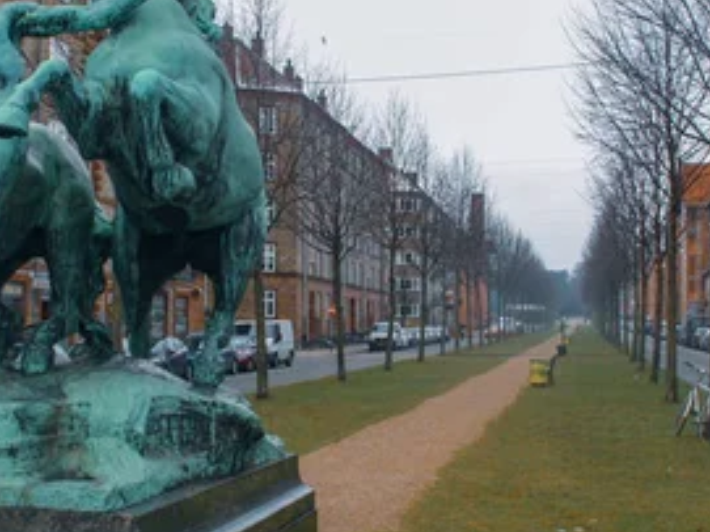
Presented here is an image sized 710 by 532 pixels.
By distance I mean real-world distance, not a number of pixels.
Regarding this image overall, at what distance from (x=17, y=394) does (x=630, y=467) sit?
10.6m

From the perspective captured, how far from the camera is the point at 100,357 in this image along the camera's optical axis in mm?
6045

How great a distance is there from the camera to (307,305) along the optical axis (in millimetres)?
74664

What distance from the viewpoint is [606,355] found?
5848 centimetres

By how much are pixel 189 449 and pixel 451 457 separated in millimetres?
10734

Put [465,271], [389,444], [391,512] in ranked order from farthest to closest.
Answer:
[465,271]
[389,444]
[391,512]

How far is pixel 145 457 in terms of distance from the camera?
15.9 ft

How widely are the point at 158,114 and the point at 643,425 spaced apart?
1653 cm

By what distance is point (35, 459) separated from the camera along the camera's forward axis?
4515 millimetres

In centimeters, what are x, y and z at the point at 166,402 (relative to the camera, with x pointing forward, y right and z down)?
(517, -82, 59)

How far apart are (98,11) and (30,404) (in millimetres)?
1672

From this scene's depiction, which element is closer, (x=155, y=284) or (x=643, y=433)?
(x=155, y=284)

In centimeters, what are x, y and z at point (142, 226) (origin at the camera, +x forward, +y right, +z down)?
(589, -105, -19)

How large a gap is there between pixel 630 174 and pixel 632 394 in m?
5.16

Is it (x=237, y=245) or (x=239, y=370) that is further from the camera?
(x=239, y=370)

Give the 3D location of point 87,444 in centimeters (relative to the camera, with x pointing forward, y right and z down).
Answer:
(472, -106, 71)

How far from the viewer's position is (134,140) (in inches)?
196

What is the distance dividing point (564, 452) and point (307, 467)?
11.9 feet

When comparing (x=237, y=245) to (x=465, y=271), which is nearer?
(x=237, y=245)

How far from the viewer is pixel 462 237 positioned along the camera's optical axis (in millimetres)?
54435

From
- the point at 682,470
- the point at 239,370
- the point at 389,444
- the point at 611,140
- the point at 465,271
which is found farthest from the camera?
the point at 465,271

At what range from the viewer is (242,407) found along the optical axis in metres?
5.70

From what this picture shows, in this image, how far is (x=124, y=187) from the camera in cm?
536
